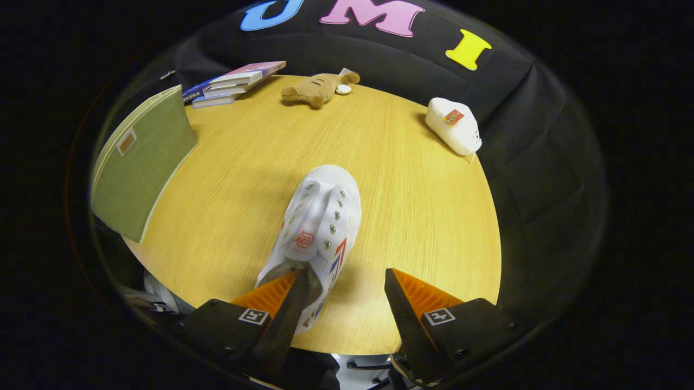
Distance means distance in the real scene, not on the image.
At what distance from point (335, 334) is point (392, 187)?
27.6 centimetres

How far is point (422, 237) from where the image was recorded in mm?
263

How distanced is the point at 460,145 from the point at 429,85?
42.7 centimetres

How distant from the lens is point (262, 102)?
375 mm

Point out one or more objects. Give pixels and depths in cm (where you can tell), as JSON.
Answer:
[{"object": "brown plush toy", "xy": [317, 89], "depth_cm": 34.8}, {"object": "white plush toy", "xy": [454, 131], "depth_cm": 34.5}, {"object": "olive-green fabric storage box", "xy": [142, 162]}]

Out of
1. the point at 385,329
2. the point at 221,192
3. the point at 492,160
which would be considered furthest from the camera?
the point at 492,160

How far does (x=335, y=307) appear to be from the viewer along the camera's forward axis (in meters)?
0.185

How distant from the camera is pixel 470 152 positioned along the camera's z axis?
1.225ft

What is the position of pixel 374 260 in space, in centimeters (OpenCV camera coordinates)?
(3.0, 9.1, 22.9)

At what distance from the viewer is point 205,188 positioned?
0.737 ft

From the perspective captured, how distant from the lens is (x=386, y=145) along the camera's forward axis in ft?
1.187

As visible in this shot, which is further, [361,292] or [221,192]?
[221,192]

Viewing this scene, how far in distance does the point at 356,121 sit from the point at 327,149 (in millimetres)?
142

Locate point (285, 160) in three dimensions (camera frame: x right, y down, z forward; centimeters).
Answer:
(-11.6, -8.2, 28.5)

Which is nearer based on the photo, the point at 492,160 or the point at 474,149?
the point at 474,149

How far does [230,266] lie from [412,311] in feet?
0.728

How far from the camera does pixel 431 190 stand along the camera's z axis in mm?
320

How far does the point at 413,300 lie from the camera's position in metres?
0.090
